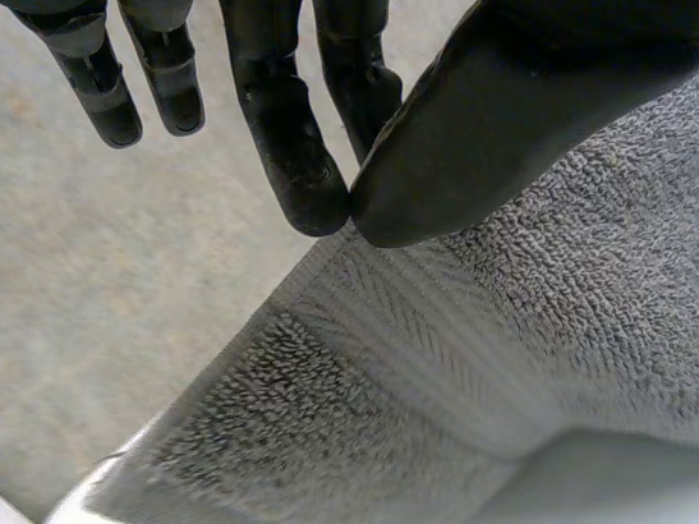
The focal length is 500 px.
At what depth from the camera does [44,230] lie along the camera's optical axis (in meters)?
0.601

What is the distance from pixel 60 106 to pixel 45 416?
15.22 inches

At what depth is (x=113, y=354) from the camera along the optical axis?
0.644m

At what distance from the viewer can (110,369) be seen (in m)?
0.644

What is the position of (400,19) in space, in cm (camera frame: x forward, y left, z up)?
(80.9, -8.1, 38.6)

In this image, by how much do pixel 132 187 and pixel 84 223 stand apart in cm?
7.4

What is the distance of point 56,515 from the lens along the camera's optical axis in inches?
23.19

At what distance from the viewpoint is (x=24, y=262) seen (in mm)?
593

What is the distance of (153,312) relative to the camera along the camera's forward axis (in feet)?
2.182

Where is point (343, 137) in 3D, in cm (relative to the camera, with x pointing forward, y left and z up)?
(77.7, 1.0, 19.1)

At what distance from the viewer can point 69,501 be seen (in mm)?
602

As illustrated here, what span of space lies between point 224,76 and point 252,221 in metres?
0.203

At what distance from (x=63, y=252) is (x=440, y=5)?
693 mm

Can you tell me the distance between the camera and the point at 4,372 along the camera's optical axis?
0.590 m

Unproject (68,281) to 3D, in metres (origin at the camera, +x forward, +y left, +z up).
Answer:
(0.616, 0.354, -0.025)

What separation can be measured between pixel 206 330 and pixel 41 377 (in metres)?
0.211

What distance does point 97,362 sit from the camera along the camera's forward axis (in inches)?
25.06

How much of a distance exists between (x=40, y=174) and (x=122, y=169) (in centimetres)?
9.4
